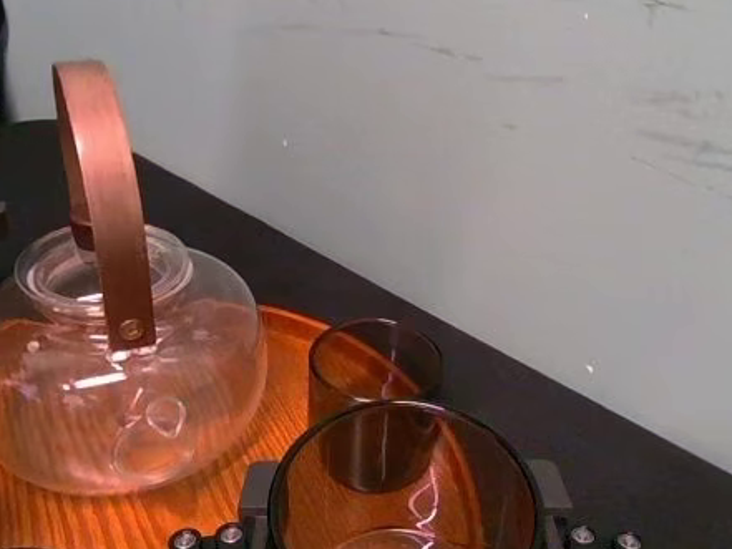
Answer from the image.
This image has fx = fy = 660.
The depth of pixel x=347, y=468 is 18.9 cm.
Checking pixel x=224, y=458 against pixel x=492, y=301, the farther from the camera turns out to be pixel x=492, y=301.
The depth of pixel x=556, y=48 minus the depth of pixel x=50, y=463 comes out to 6.8 cm.
Pixel x=500, y=111 is at a depth of 38.9 cm.
In camera coordinates, pixel x=347, y=364 has a depth of 33.7 cm.
From pixel x=347, y=468 to pixel x=347, y=364 it is 14.8 cm.
